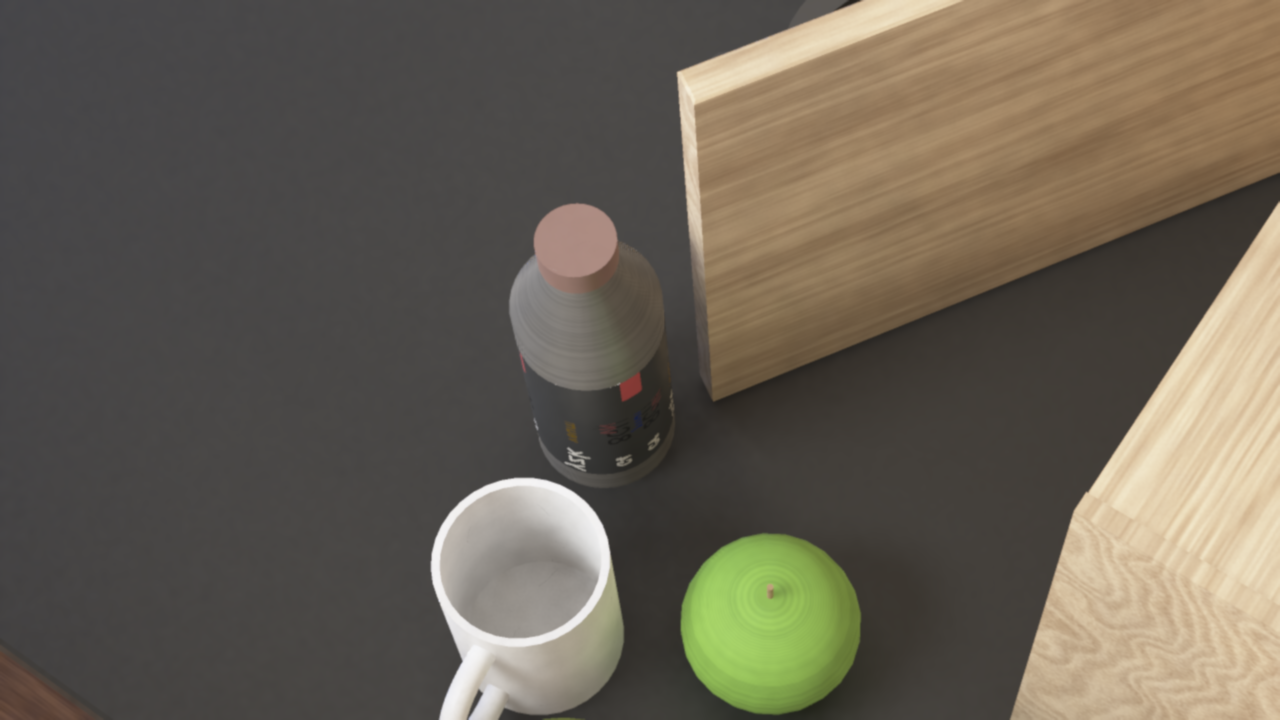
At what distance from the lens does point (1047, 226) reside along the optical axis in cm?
97.6

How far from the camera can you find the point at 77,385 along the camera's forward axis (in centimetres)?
101.6

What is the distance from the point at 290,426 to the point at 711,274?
21.8 cm

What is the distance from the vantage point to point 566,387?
0.894 m

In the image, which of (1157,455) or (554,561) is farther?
(554,561)

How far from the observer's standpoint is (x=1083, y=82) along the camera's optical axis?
0.876 metres

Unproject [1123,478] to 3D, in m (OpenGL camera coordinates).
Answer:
(0.146, -0.036, -0.712)

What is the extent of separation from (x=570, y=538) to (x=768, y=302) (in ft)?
0.400

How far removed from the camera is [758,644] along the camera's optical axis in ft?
2.908

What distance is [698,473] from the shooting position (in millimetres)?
983

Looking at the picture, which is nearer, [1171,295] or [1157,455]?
[1157,455]

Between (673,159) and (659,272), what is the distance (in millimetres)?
57

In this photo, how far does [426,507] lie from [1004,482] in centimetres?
24.1

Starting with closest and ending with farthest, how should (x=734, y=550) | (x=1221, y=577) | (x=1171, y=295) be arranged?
(x=1221, y=577), (x=734, y=550), (x=1171, y=295)

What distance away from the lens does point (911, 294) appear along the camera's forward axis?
98.0cm

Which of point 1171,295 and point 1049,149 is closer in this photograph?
point 1049,149

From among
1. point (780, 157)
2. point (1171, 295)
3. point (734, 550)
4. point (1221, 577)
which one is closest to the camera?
point (1221, 577)

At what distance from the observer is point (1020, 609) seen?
3.118 feet

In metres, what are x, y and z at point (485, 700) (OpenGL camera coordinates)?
(-0.060, -0.133, -0.920)

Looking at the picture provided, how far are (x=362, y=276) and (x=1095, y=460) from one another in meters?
0.325

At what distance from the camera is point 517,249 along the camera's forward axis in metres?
1.033

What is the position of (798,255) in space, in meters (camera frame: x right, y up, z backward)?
(0.061, 0.040, -0.906)

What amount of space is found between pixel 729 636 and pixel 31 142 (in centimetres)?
41.3
